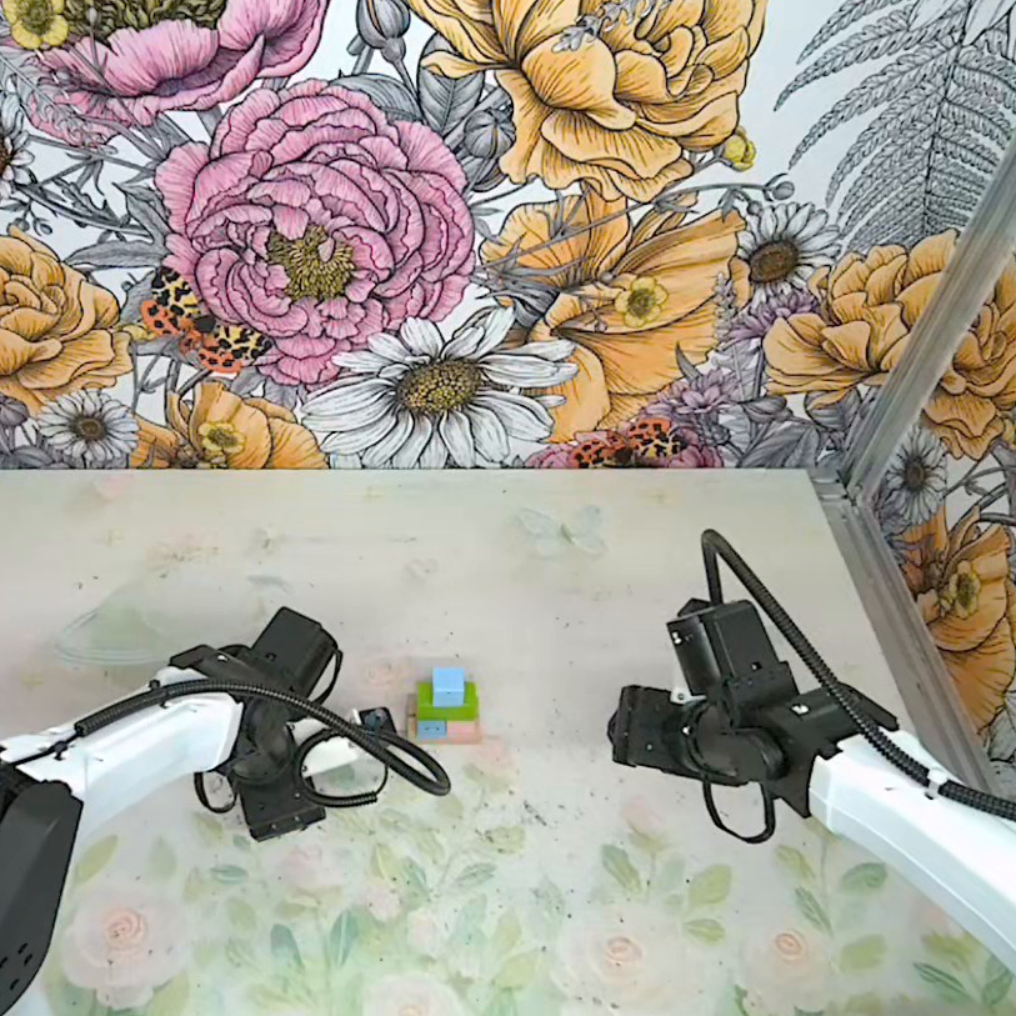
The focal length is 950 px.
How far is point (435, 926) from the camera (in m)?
0.866
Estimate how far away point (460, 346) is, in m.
1.122
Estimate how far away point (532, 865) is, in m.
0.909
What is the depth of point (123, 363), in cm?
112.8
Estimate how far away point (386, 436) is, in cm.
122.5
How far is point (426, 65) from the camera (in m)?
0.885
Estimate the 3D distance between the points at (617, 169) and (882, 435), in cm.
53.4
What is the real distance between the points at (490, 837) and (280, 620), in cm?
33.1
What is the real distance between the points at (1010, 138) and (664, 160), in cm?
34.0
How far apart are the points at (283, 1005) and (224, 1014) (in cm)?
5.1
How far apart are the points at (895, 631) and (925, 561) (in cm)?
10.7
